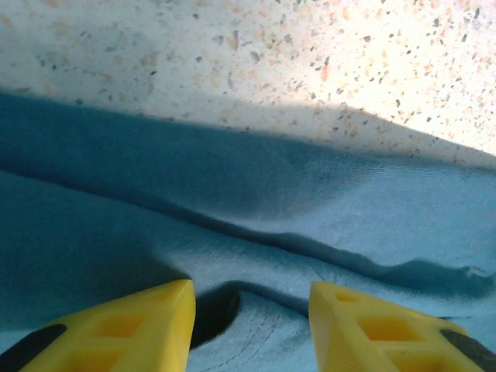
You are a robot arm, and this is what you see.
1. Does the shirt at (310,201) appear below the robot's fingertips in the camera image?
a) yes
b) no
b
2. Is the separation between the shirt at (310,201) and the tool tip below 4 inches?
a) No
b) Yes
b
